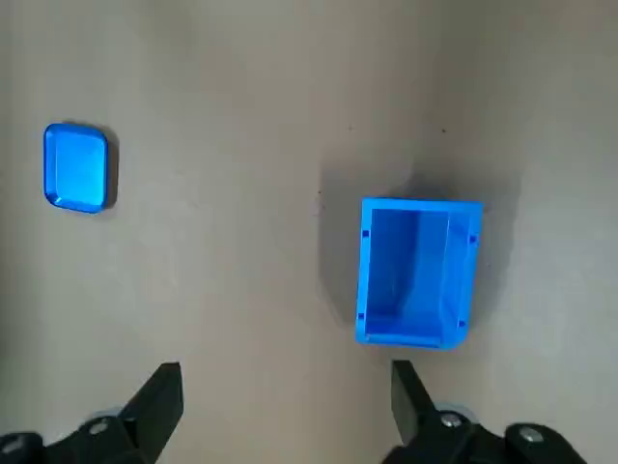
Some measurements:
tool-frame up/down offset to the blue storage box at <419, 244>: 9 mm up
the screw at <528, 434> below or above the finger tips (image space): below
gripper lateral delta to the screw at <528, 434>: 62 mm right
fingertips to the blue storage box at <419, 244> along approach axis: 289 mm
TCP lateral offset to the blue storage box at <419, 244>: 136 mm right
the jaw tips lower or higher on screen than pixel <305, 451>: higher
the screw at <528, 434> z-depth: 90 mm
